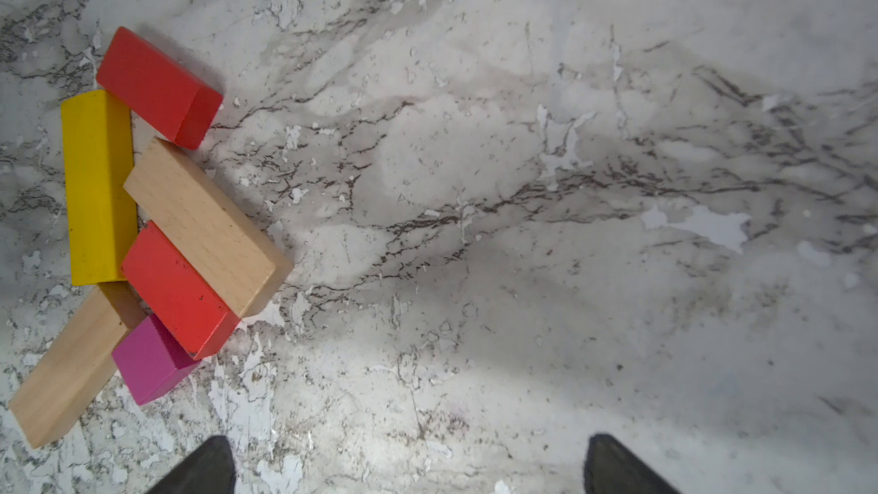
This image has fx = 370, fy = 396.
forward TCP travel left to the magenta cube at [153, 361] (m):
0.07
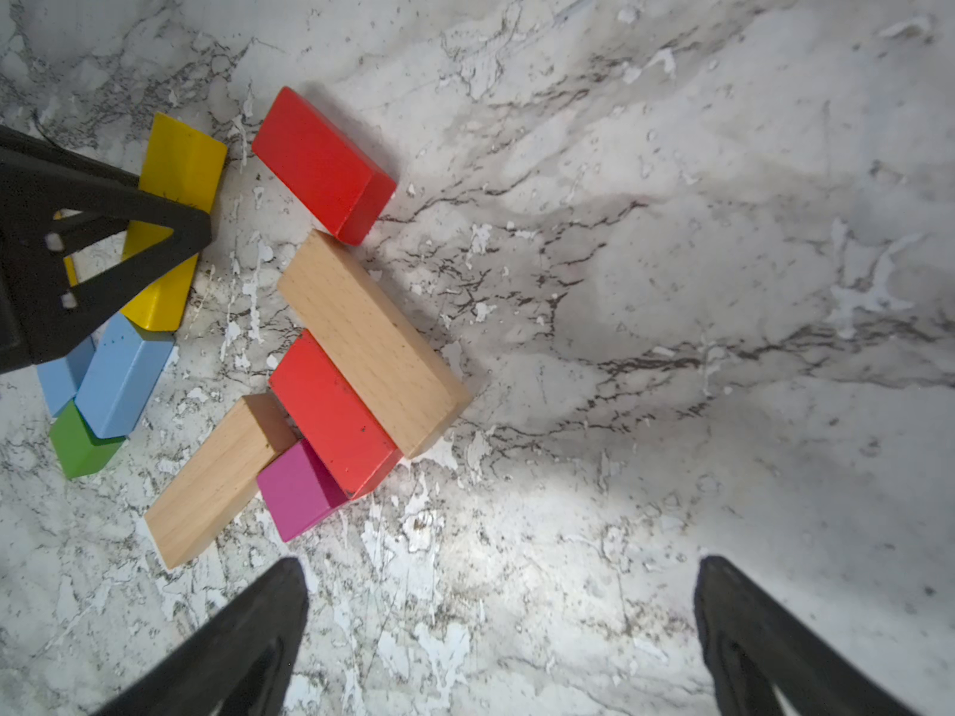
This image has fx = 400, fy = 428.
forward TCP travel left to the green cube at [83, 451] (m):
0.11
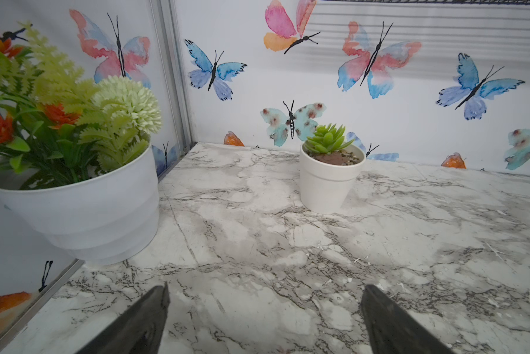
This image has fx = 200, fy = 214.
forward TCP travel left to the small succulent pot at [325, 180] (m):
0.18
